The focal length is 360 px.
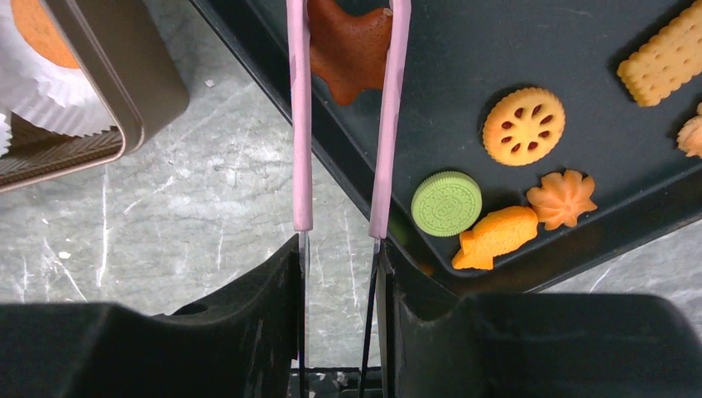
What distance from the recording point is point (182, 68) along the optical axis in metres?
0.188

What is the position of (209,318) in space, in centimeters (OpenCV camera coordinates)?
(-2.7, 2.2, 6.5)

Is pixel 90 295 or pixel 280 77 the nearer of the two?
pixel 280 77

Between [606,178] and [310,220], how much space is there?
20.5 cm

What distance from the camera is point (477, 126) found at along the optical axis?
0.682 ft

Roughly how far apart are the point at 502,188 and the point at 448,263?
6.6 cm

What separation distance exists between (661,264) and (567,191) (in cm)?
12.3

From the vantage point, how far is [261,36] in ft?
0.567

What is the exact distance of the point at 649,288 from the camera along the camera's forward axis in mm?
281

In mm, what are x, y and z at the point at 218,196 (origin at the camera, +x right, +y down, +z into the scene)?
(-89, -1, 228)

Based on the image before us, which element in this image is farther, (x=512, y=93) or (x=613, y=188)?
(x=613, y=188)

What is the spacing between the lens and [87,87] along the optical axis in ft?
0.608

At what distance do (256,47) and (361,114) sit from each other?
0.065 m

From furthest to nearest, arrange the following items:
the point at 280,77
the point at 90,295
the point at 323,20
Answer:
the point at 90,295 > the point at 280,77 > the point at 323,20

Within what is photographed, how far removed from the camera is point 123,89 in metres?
0.144

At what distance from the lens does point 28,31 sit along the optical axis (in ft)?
0.554

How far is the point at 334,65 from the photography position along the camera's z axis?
0.144m
